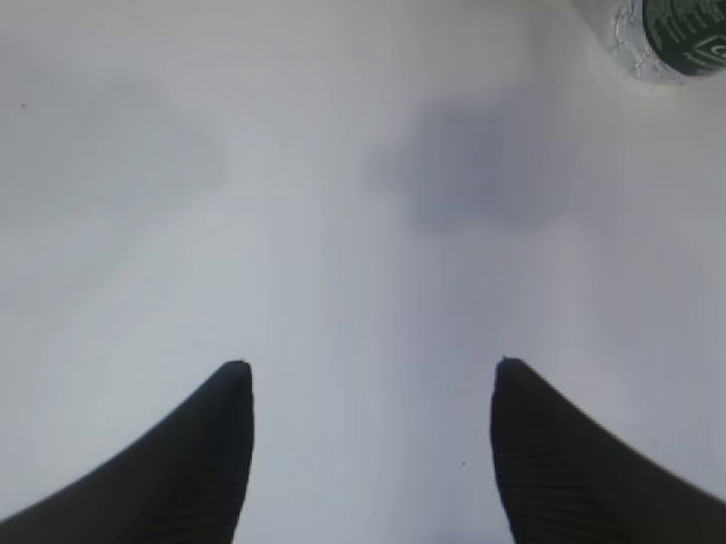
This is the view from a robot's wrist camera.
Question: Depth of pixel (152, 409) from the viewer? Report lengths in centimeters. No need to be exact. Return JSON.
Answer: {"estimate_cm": 26}

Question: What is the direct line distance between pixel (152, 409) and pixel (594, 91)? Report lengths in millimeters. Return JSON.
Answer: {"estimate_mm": 263}

